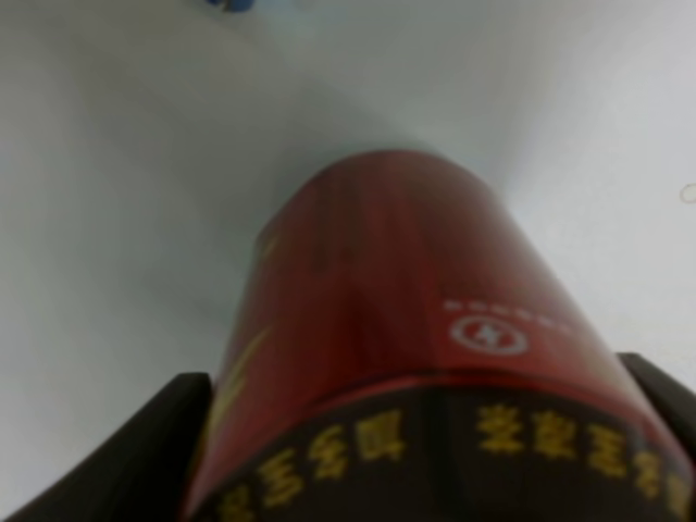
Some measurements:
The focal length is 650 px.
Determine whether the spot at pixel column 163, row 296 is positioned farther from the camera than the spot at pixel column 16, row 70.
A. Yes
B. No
A.

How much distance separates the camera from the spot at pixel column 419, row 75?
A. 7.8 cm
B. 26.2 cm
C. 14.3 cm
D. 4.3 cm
C.

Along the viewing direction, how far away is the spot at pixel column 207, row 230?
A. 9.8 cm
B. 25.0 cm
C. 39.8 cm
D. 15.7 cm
D.

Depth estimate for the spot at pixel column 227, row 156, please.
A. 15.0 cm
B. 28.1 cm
A.

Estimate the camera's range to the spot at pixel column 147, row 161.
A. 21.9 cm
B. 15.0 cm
B.

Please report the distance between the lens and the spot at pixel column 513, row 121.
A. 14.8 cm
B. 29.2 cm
A.

